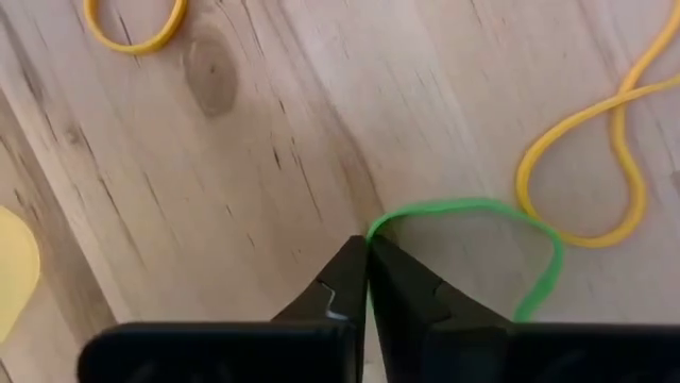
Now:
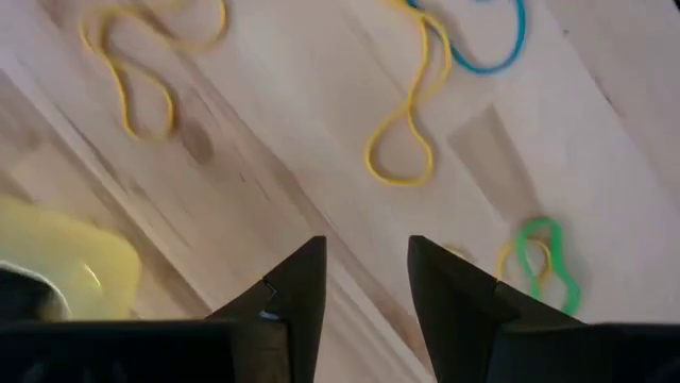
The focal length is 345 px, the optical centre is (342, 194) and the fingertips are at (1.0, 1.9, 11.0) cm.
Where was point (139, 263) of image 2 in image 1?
[38, 271]
